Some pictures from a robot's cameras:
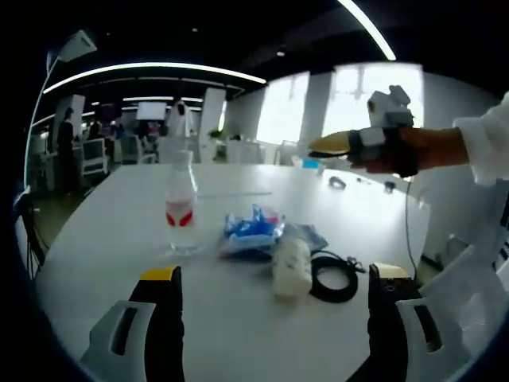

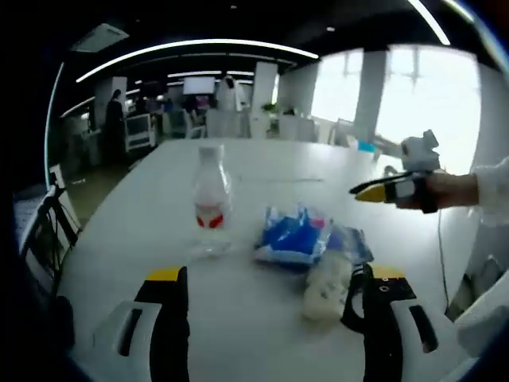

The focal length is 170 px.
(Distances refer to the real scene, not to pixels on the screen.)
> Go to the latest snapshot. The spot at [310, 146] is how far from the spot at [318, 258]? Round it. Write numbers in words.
Ninety-six centimetres
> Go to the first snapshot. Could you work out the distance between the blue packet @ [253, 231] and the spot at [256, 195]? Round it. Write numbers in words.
Thirty-six centimetres
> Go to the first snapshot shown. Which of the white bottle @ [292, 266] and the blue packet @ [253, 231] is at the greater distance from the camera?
The blue packet
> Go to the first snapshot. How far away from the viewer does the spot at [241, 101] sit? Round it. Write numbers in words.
Five hundred eighteen centimetres
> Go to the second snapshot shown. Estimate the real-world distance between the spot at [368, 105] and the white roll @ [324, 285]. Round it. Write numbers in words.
Three hundred twenty-three centimetres
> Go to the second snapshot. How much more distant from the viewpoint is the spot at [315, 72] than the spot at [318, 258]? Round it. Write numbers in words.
Three hundred forty centimetres
